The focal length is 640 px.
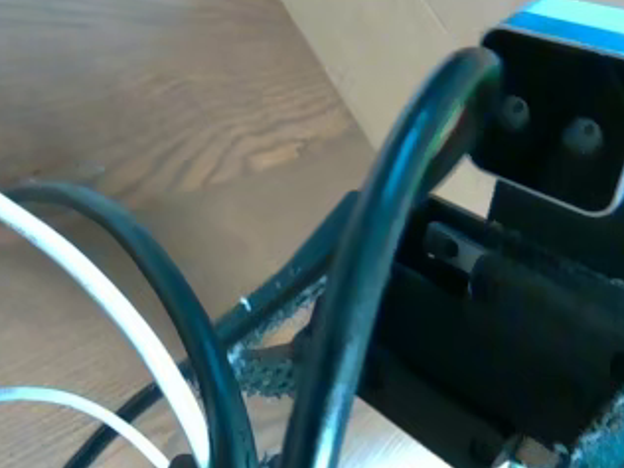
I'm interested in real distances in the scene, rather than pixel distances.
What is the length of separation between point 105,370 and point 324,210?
0.375 meters

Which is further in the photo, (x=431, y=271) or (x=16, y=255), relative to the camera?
(x=16, y=255)

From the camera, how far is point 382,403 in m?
0.207

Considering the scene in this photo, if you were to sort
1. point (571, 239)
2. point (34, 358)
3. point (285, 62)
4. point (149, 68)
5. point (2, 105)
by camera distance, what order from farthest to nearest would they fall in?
point (285, 62), point (149, 68), point (2, 105), point (34, 358), point (571, 239)

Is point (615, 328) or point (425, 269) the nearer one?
point (615, 328)

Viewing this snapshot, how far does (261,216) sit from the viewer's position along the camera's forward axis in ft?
2.219

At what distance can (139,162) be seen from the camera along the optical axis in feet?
1.900

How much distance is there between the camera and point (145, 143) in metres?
0.598

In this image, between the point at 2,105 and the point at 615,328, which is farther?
the point at 2,105

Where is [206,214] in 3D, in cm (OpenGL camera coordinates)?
(-10.3, 1.9, -61.5)

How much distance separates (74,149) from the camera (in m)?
0.531

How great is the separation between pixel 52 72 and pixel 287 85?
351 mm

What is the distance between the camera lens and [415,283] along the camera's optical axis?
0.648 feet

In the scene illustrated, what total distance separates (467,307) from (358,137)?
0.744 m

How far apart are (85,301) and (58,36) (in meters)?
0.267

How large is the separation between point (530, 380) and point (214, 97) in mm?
590

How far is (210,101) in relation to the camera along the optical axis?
70.2 centimetres

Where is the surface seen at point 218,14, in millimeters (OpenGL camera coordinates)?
(-118, 272, -799)

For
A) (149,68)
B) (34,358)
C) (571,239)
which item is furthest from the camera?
(149,68)

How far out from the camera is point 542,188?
17.3 cm

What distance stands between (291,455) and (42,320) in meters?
0.417

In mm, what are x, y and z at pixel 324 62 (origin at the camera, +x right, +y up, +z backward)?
(15, 244, -934)

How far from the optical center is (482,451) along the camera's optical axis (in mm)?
188
